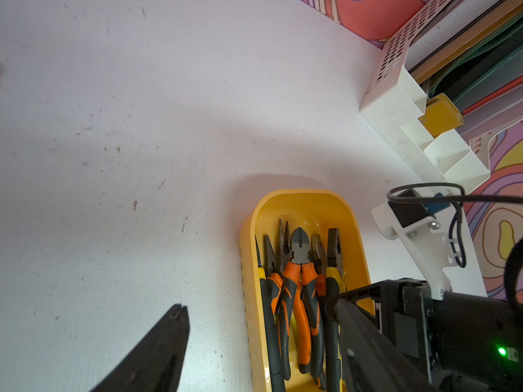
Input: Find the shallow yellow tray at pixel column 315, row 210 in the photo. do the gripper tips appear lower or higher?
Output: lower
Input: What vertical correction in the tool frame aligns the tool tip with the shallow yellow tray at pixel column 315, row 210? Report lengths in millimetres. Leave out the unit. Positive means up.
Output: -82
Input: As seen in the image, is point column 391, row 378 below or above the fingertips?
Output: below
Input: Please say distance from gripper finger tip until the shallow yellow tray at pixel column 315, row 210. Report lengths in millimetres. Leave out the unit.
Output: 249
